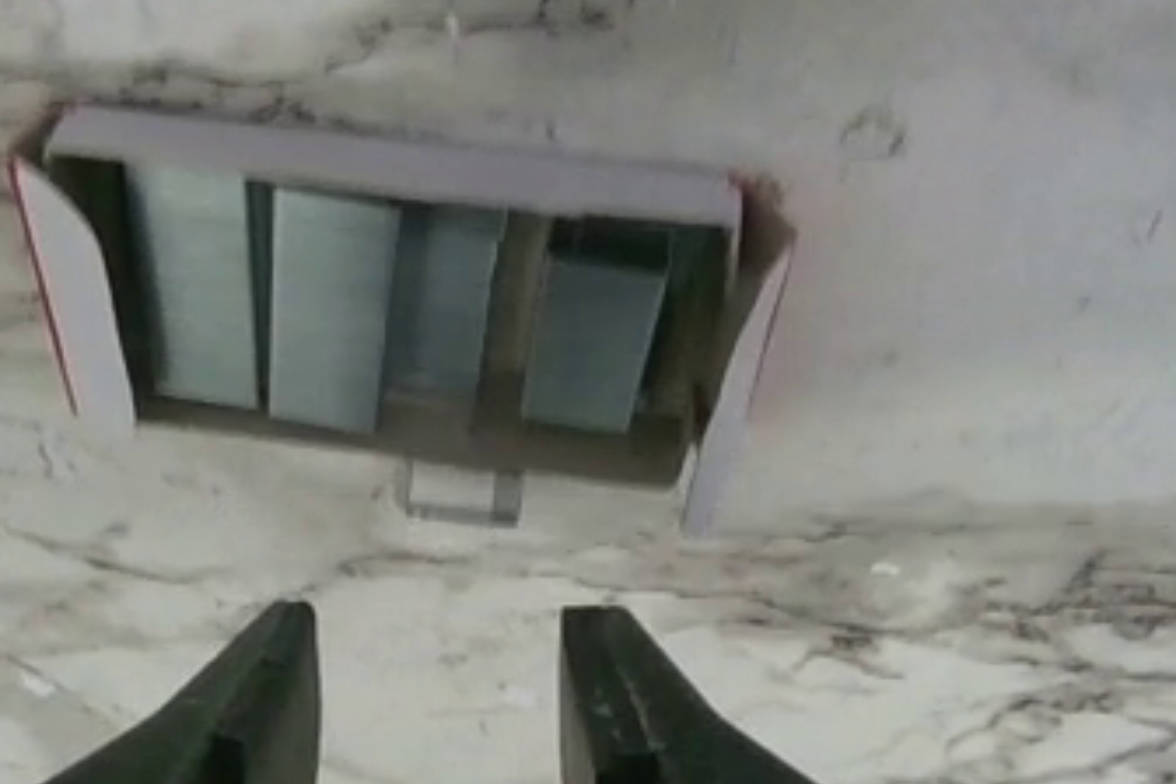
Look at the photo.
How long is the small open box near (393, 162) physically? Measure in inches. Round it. 3 inches
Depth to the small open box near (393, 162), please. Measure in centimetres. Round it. 13 centimetres
